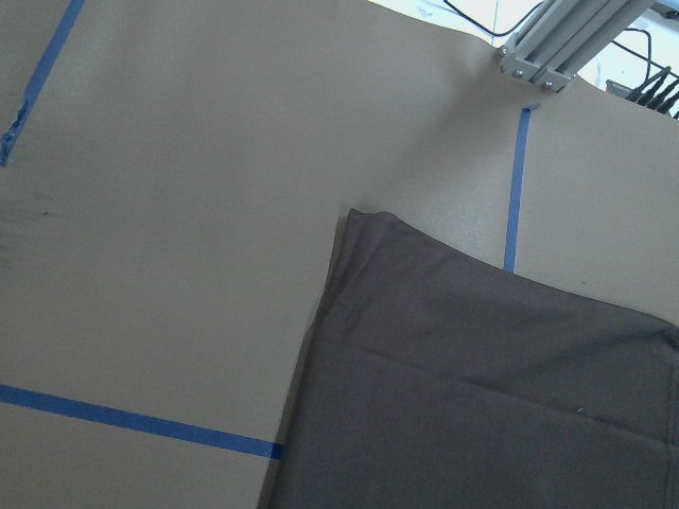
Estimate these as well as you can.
<question>From the camera's point of view, how much farther is pixel 628,200 than pixel 544,451?</question>
<answer>I'd say 9 centimetres.</answer>
